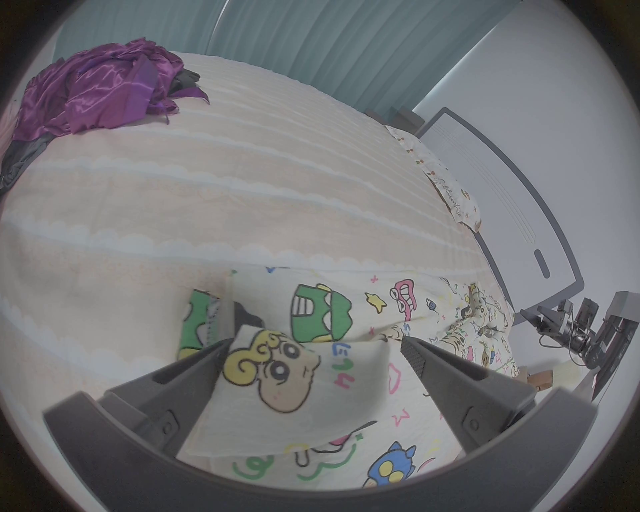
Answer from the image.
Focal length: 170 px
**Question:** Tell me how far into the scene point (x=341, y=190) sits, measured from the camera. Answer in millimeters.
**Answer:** Looks like 223 mm.

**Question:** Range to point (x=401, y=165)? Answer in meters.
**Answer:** The camera is 0.54 m from point (x=401, y=165).

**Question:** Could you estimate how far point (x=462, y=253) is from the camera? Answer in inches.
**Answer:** Approximately 16 in.

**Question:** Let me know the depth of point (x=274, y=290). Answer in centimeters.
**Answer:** 10 cm or so.

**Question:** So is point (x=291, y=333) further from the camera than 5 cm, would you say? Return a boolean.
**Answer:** true

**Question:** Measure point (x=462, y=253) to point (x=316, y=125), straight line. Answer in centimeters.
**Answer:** Estimated: 52 cm.

